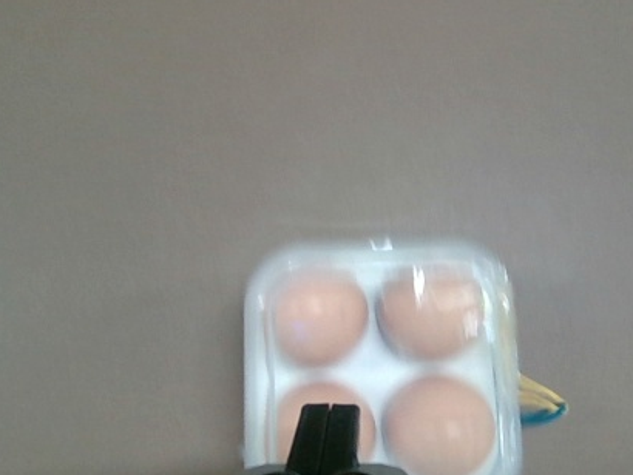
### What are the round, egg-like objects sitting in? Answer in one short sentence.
They are sitting in a tray.

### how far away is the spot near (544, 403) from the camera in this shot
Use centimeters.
26.3

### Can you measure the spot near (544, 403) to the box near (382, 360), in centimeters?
8.5

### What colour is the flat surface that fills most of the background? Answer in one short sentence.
The surface is grey.

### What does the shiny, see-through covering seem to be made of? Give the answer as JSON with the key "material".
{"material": "plastic"}

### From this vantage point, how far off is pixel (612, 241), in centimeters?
27.8

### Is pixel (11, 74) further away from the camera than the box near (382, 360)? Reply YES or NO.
YES

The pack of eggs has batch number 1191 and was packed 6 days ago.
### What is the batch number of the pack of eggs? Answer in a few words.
Batch number 1191

